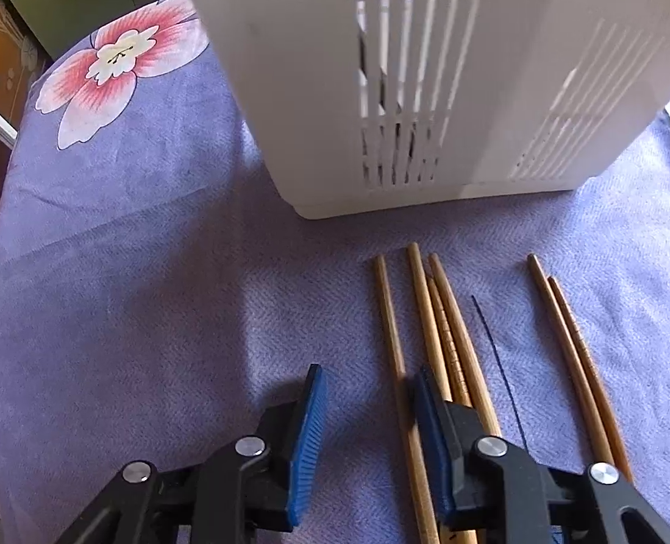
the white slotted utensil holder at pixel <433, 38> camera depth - 2.5 inches
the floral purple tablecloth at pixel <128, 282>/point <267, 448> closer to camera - Point <267, 448>
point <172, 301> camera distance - 5.6 inches
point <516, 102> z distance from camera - 3.3 inches
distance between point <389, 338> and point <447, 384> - 1.0 inches
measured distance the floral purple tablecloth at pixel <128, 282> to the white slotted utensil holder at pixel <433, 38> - 5.8 inches
